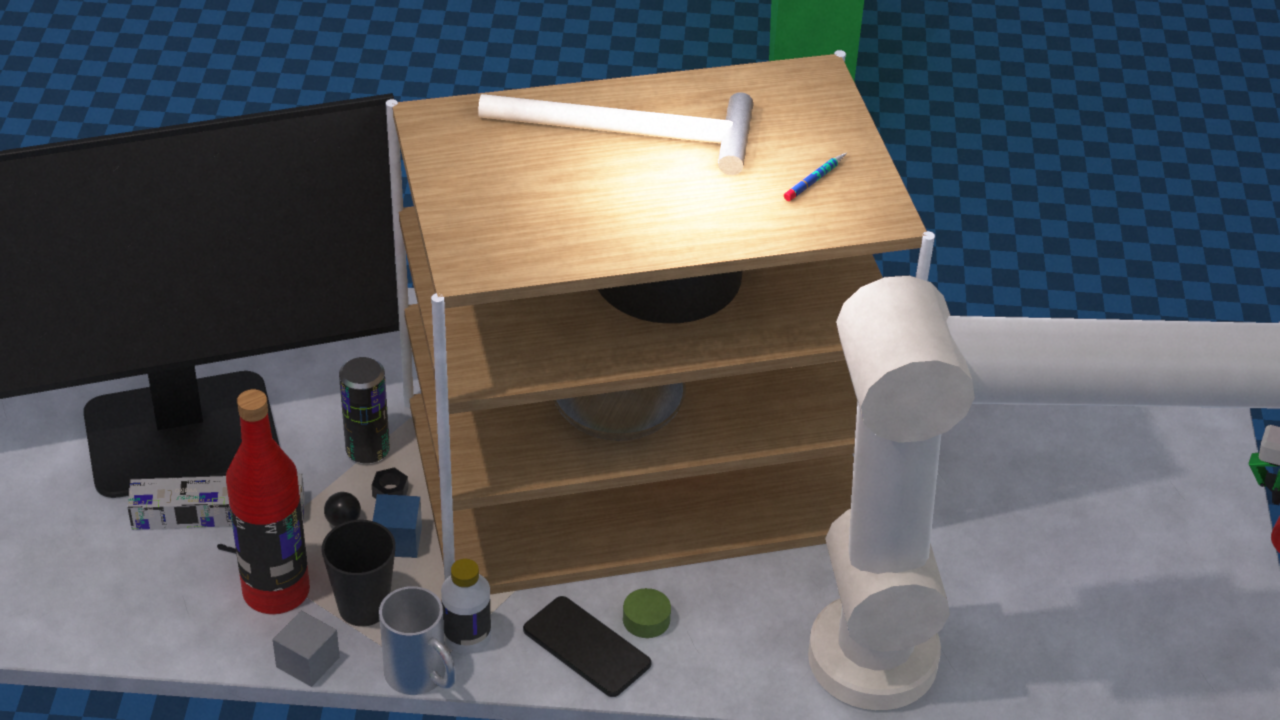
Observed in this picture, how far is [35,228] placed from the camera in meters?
2.38

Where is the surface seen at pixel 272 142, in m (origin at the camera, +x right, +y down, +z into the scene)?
(-0.400, -0.236, 2.393)

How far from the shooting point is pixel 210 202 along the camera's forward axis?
2425 millimetres

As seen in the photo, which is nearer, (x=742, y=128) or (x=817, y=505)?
(x=742, y=128)

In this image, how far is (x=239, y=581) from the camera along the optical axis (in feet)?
8.19

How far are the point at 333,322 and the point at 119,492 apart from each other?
31.8 cm

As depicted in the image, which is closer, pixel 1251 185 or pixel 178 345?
pixel 178 345

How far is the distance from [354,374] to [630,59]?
2.33 meters

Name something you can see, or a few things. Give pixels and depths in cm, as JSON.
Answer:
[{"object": "block", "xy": [401, 521], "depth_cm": 250.1}]

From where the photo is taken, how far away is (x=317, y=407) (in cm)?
269.9

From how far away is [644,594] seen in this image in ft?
8.11

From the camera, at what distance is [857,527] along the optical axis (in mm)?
2261

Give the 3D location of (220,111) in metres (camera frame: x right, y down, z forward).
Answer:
(-0.873, -0.517, 4.582)

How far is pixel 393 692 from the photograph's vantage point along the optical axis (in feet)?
7.84

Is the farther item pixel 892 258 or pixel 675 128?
pixel 892 258

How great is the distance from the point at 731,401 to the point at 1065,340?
0.50 metres

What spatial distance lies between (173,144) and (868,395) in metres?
0.82

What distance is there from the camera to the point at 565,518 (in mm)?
2558
